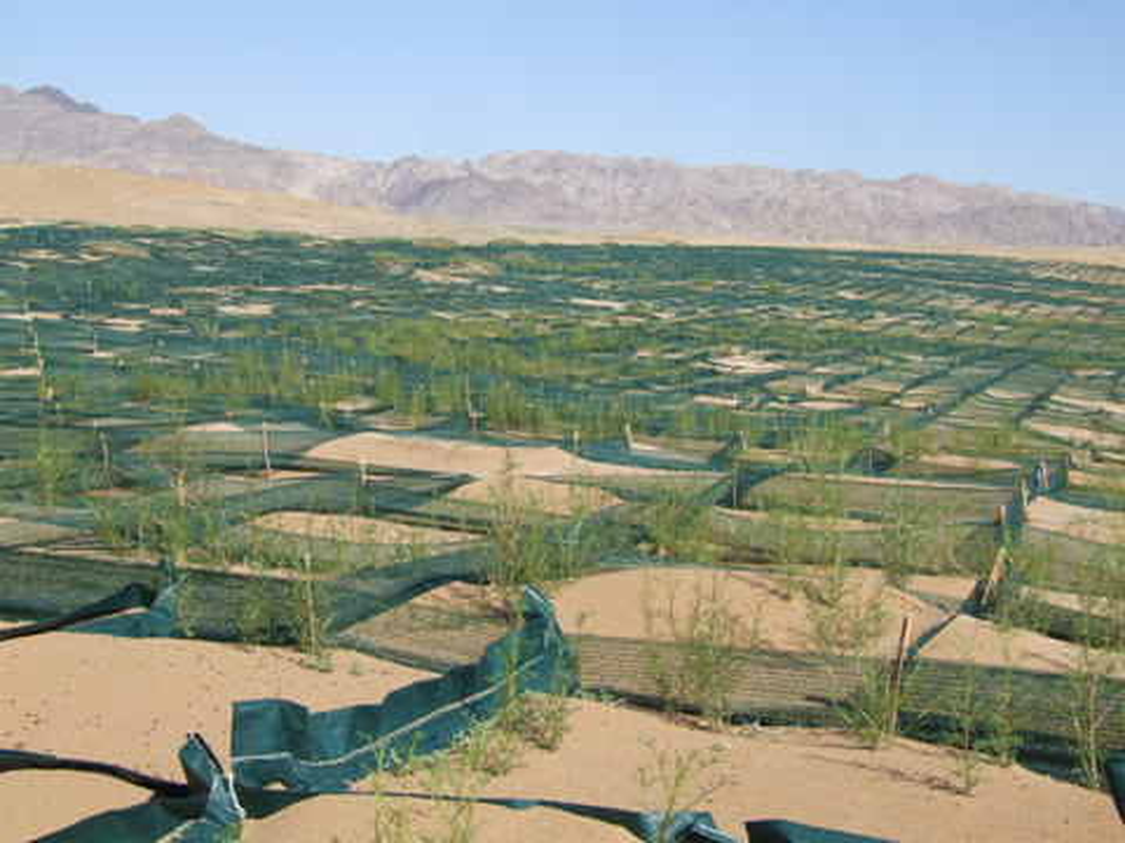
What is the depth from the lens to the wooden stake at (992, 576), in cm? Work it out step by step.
Edges: (1005, 547), (983, 606)
Actual size across the line of sight ≈ 33.9 cm
Size in pixels = √((1005 - 983)² + (606 - 547)²) = 63 px
Focal length ≈ 920 px
Distance from the camera = focal length × actual size / size in pixels = 920 × 33.9 / 63 = 495.0 cm
